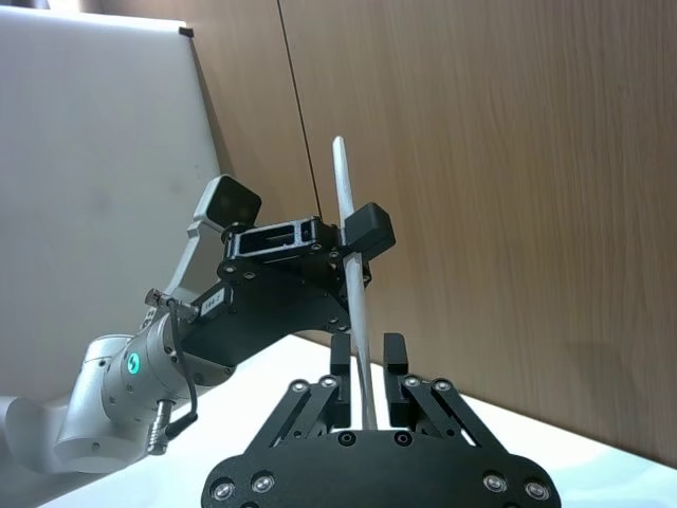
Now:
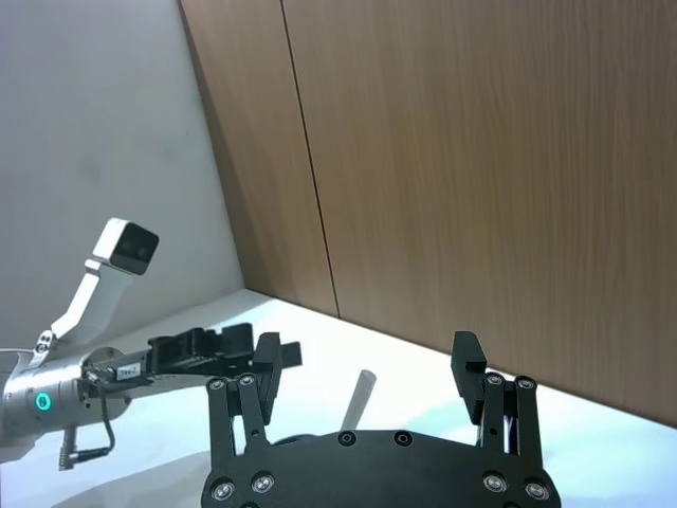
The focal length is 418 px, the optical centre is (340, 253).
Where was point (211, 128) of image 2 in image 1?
[220, 161]
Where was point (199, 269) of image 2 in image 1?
hidden
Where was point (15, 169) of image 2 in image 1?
[27, 204]
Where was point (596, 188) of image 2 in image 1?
[607, 217]
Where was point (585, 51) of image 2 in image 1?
[588, 76]
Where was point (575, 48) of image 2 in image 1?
[578, 73]
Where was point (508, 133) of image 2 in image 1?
[512, 162]
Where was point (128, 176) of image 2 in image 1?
[138, 209]
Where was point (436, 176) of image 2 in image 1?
[440, 206]
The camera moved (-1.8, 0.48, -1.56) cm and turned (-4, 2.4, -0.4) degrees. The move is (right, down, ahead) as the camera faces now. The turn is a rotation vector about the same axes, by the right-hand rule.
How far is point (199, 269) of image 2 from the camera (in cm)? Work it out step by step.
In image 1: hidden, so can't triangulate
Depth ≈ 93.5 cm
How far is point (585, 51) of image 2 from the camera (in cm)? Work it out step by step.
In image 1: (588, 76)
Lens distortion: small
With the camera's turn undone = (588, 76) rotated by (4, -2.4, 0.4) degrees = (574, 47)
Disparity in x = 574 − 585 = -11 px
Pixels from centre = 574 − 340 = 234 px
Depth = (focal length × move right − pixels from centre × move ahead) / disparity = (418 × (-1.8) − 234 × (-1.56)) / (-11) = (-752.4 − (-365.04)) / (-11) = -387.36 / (-11) = 35.2 cm
